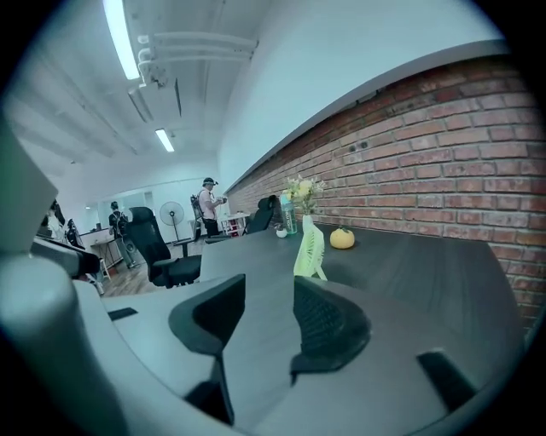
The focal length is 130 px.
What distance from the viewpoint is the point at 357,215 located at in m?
0.670

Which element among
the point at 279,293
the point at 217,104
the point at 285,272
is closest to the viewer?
the point at 279,293

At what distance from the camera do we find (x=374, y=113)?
1.421ft

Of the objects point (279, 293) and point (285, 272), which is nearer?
point (279, 293)

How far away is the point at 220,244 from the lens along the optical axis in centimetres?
80.1

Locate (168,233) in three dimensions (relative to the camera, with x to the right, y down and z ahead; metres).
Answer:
(-3.699, 0.692, 3.899)

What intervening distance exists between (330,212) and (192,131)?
4.053 m

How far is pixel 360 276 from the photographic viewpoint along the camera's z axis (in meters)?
0.294

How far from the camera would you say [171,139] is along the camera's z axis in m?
2.706

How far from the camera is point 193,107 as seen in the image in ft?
6.673

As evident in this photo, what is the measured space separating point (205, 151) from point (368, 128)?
5199 millimetres

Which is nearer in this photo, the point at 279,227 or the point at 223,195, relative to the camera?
the point at 279,227

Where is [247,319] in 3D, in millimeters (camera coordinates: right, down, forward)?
(-50, 226, 229)

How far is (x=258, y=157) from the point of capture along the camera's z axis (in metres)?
1.378

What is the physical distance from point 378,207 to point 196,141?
4806mm

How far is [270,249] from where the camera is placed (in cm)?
60.7

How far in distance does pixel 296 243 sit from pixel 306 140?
77.8 centimetres

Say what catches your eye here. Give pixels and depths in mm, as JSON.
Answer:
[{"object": "fan", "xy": [309, 249], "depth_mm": 252}]
